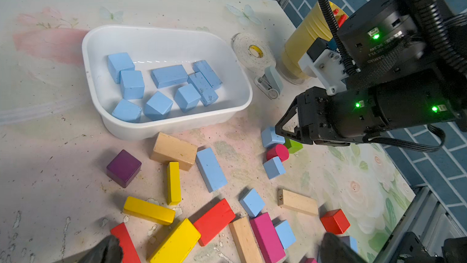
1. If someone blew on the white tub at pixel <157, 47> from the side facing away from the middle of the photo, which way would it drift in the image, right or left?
right
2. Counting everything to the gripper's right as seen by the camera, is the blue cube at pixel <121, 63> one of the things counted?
no
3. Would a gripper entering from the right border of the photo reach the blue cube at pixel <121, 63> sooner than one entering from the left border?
no
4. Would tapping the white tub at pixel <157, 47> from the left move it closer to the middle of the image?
yes
